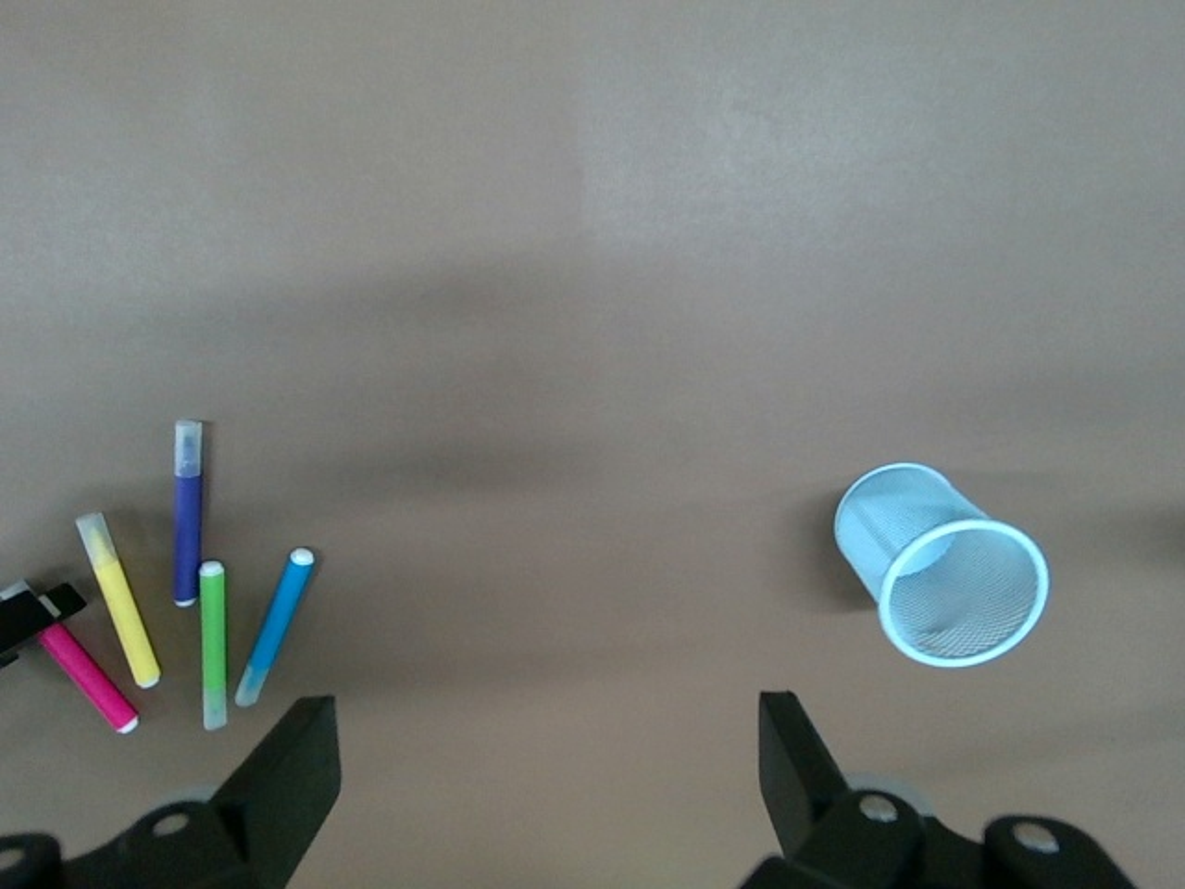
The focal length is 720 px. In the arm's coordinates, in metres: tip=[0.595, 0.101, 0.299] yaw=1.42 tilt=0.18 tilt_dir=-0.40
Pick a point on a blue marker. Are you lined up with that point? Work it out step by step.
Blue marker: at (299, 569)
Going straight down, the gripper lands at: (594, 406)
Error right in the image ≈ -0.199 m
Error up in the image ≈ -0.108 m
Image right, in the arm's axes = (cos(yaw), sin(yaw)) = (cos(1.42), sin(1.42)) = (0.150, 0.989)
Image up, in the arm's axes = (-sin(yaw), cos(yaw)) = (-0.989, 0.150)
Move = error right · image right + error up · image up = -0.199 · (0.150, 0.989) + (-0.108) · (-0.989, 0.150) = (0.077, -0.213) m
Goal = tip + move = (0.595, 0.101) + (0.077, -0.213) = (0.672, -0.112) m
Length of the move = √(0.077² + (-0.213)²) = 0.226 m
Lined up (within 0.02 m)? 0.226 ≥ 0.02, so no
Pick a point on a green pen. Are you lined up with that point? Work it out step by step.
Green pen: at (212, 575)
Going straight down, the gripper lands at: (594, 406)
Error right in the image ≈ -0.259 m
Error up in the image ≈ -0.112 m
Image right, in the arm's axes = (cos(yaw), sin(yaw)) = (cos(1.42), sin(1.42)) = (0.150, 0.989)
Image up, in the arm's axes = (-sin(yaw), cos(yaw)) = (-0.989, 0.150)
Move = error right · image right + error up · image up = -0.259 · (0.150, 0.989) + (-0.112) · (-0.989, 0.150) = (0.072, -0.273) m
Goal = tip + move = (0.595, 0.101) + (0.072, -0.273) = (0.667, -0.172) m
Length of the move = √(0.072² + (-0.273)²) = 0.282 m
Lined up (within 0.02 m)? 0.282 ≥ 0.02, so no
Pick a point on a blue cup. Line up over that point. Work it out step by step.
Blue cup: at (956, 582)
Going straight down, the gripper lands at: (594, 406)
Error right in the image ≈ 0.226 m
Error up in the image ≈ -0.106 m
Image right, in the arm's axes = (cos(yaw), sin(yaw)) = (cos(1.42), sin(1.42)) = (0.150, 0.989)
Image up, in the arm's axes = (-sin(yaw), cos(yaw)) = (-0.989, 0.150)
Move = error right · image right + error up · image up = 0.226 · (0.150, 0.989) + (-0.106) · (-0.989, 0.150) = (0.139, 0.208) m
Goal = tip + move = (0.595, 0.101) + (0.139, 0.208) = (0.734, 0.309) m
Length of the move = √(0.139² + 0.208²) = 0.250 m
Lined up before the move (within 0.02 m)? 0.250 ≥ 0.02, so no
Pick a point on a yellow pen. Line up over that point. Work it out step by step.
Yellow pen: at (93, 526)
Going straight down, the gripper lands at: (594, 406)
Error right in the image ≈ -0.336 m
Error up in the image ≈ -0.078 m
Image right, in the arm's axes = (cos(yaw), sin(yaw)) = (cos(1.42), sin(1.42)) = (0.150, 0.989)
Image up, in the arm's axes = (-sin(yaw), cos(yaw)) = (-0.989, 0.150)
Move = error right · image right + error up · image up = -0.336 · (0.150, 0.989) + (-0.078) · (-0.989, 0.150) = (0.027, -0.344) m
Goal = tip + move = (0.595, 0.101) + (0.027, -0.344) = (0.622, -0.243) m
Length of the move = √(0.027² + (-0.344)²) = 0.345 m
Lined up before the move (within 0.02 m)? 0.345 ≥ 0.02, so no
